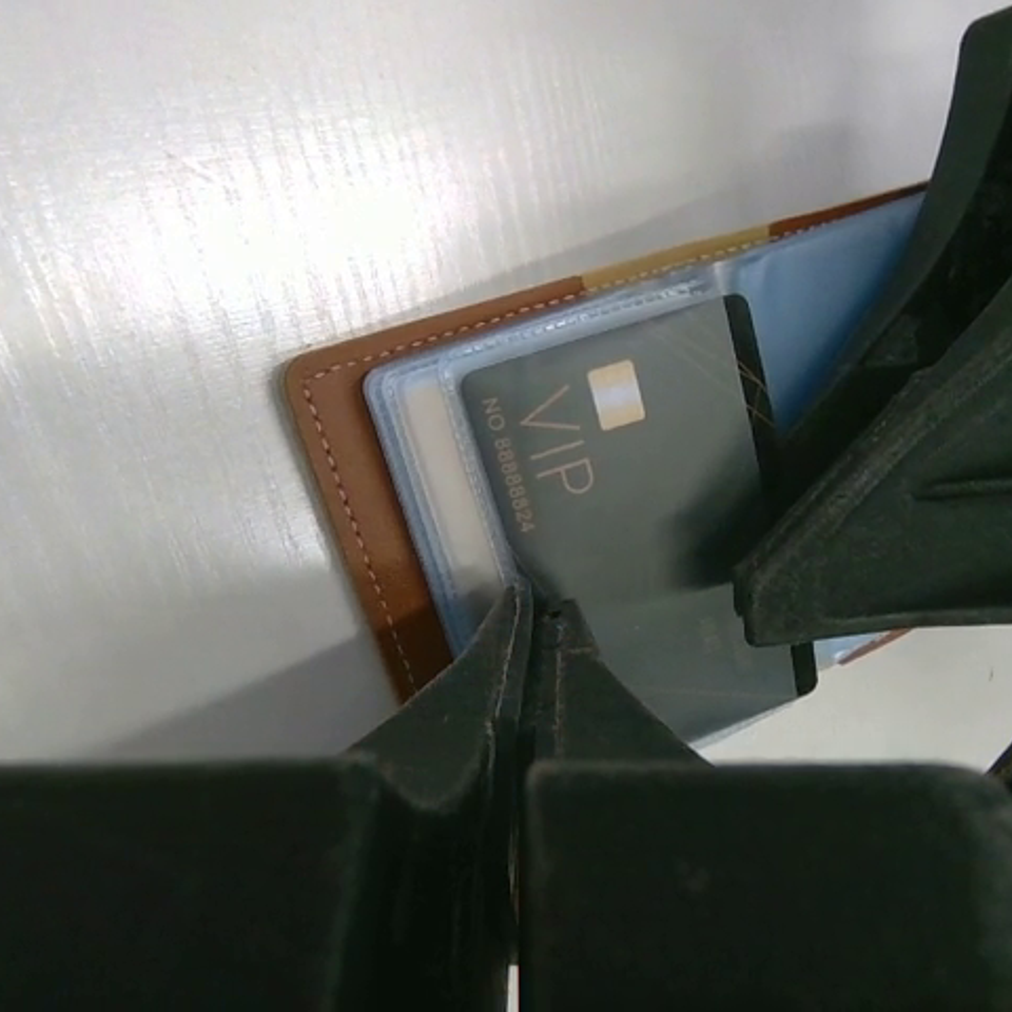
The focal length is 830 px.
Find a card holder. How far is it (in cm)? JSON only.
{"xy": [323, 380], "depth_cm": 13.4}
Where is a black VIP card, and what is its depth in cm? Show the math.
Location: (625, 441)
Edges: (599, 335), (713, 730)
Size in the image = √((713 - 599)² + (730 - 335)²) = 411 px
Physical size ≈ 7.9 cm
Distance = focal length × physical size / size in the image = 830 × 7.9 / 411 = 16.0 cm
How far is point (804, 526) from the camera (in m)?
0.14
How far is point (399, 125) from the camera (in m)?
0.14
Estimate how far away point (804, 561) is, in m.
0.14
